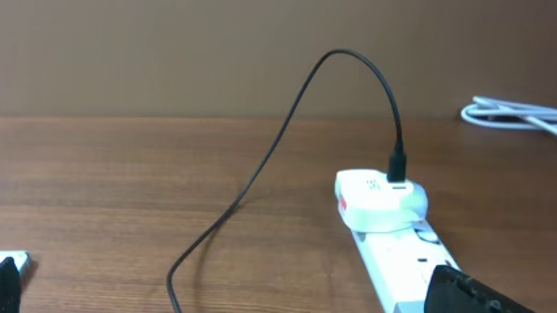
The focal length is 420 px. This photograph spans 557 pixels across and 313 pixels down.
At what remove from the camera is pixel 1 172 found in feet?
1.53

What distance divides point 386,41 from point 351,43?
0.155 feet

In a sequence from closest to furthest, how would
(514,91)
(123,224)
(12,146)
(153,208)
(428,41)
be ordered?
(123,224), (153,208), (12,146), (428,41), (514,91)

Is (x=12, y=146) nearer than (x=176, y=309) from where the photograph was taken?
No

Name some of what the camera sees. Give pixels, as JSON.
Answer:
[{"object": "cable", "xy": [247, 191]}]

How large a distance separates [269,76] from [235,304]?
35.8cm

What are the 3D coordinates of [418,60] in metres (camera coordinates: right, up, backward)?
(0.191, 0.134, -0.608)

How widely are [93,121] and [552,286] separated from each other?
1.841 ft

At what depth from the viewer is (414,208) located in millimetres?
364

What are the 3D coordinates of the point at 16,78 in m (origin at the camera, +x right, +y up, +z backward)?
(-0.389, 0.114, -0.576)

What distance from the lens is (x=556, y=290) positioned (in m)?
0.36

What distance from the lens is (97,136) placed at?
1.828ft

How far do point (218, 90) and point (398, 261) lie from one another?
0.36 metres

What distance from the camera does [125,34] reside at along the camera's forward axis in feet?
1.83

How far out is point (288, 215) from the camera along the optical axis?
427mm

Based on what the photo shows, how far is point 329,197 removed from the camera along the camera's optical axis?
0.46 meters

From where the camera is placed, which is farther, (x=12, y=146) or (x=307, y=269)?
(x=12, y=146)

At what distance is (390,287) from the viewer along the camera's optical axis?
0.32 metres
